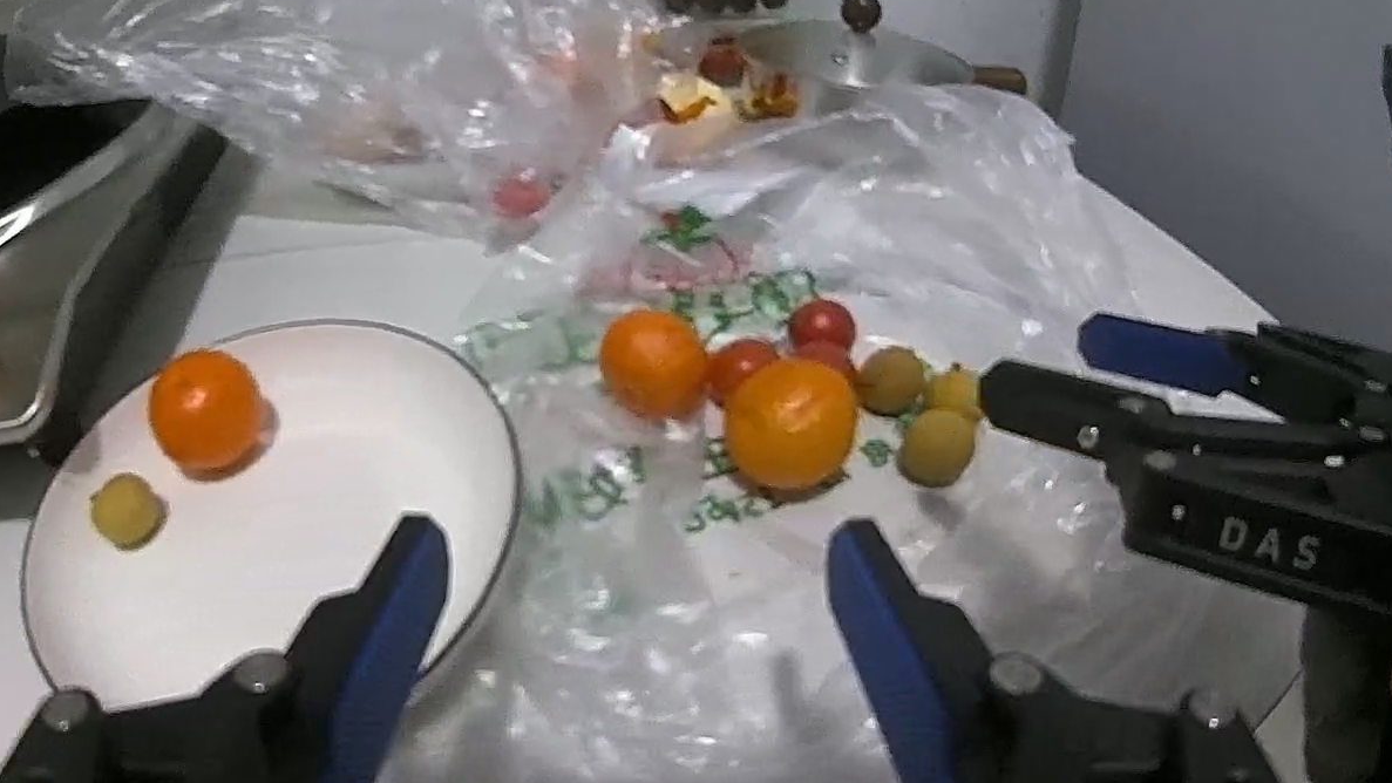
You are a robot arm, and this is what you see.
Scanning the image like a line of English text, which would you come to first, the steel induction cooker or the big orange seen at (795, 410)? the steel induction cooker
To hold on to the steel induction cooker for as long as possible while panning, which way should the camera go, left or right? left
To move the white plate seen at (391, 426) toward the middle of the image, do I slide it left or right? right
